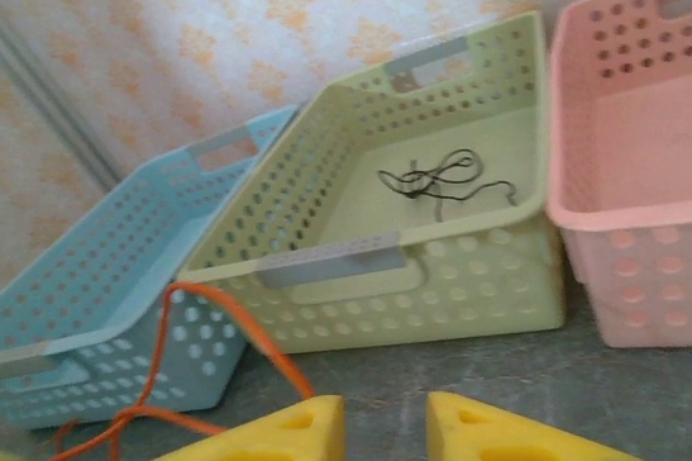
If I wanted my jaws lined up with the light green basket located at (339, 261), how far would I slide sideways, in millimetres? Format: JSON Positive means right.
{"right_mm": -20}

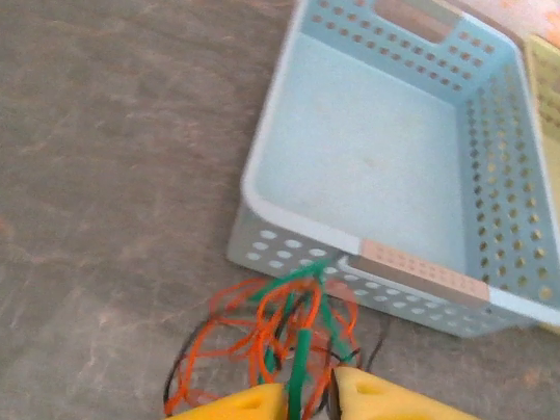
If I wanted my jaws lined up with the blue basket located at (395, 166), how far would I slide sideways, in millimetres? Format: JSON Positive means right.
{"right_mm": 78}

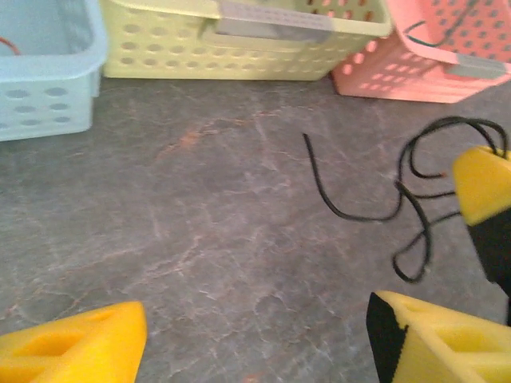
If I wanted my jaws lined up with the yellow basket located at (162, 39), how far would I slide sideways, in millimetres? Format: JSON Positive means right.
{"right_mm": -56}

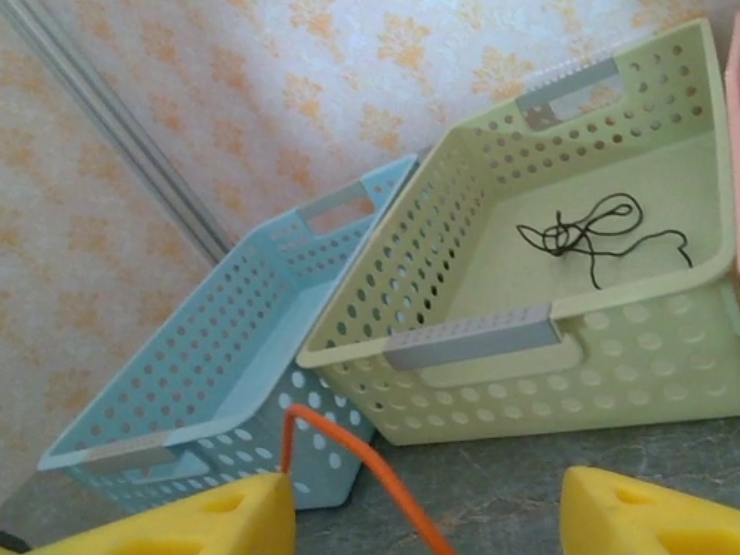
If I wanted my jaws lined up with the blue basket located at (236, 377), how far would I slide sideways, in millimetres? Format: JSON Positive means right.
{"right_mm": -163}

